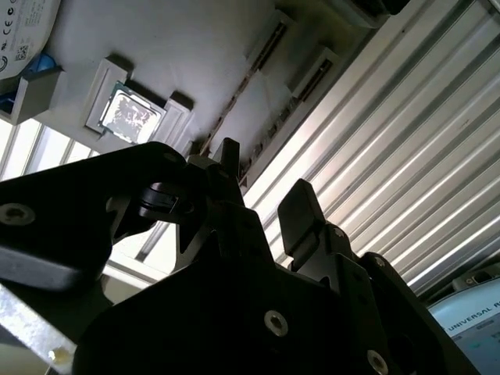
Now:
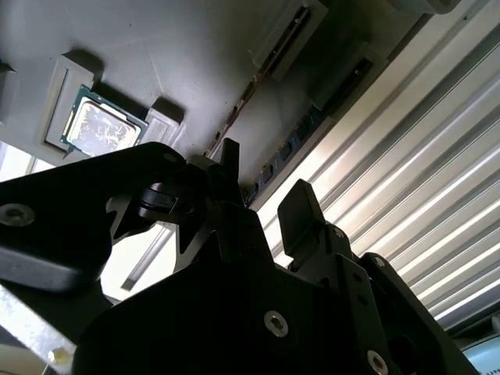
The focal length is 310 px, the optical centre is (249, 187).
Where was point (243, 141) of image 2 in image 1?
[240, 125]
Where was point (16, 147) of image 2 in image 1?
[58, 131]
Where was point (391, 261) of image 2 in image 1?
[365, 230]
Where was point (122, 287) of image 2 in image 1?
[135, 258]
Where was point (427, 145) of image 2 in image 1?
[385, 128]
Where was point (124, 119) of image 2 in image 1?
[148, 107]
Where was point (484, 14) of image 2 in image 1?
[417, 27]
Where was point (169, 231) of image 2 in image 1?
hidden
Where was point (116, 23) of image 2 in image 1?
[144, 34]
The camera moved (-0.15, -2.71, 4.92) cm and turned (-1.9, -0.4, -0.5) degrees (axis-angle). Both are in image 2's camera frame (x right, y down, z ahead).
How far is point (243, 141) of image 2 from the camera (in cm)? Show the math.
Match in image 1: (240, 125)
Lens distortion: small
With the camera's turn undone = (240, 125) rotated by (1.9, 0.4, 0.5) degrees = (243, 114)
Parallax in y = 114 − 141 = -27 px
Pixels from centre = 114 − 187 = -73 px
Depth = (focal length × move down − pixels from centre × move ahead) / parallax = (310 × (-2.71) − (-73) × 4.92) / (-27) = (-840.1 − (-359.16)) / (-27) = -480.94 / (-27) = 17.8 cm
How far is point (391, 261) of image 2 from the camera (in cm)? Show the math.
Match in image 1: (365, 230)
Lens distortion: small
With the camera's turn undone = (365, 230) rotated by (1.9, 0.4, 0.5) degrees = (367, 221)
Parallax in y = 221 − 261 = -40 px
Pixels from centre = 221 − 187 = 34 px
Depth = (focal length × move down − pixels from centre × move ahead) / parallax = (310 × (-2.71) − 34 × 4.92) / (-40) = (-840.1 − 167.28) / (-40) = -1007.38 / (-40) = 25.2 cm
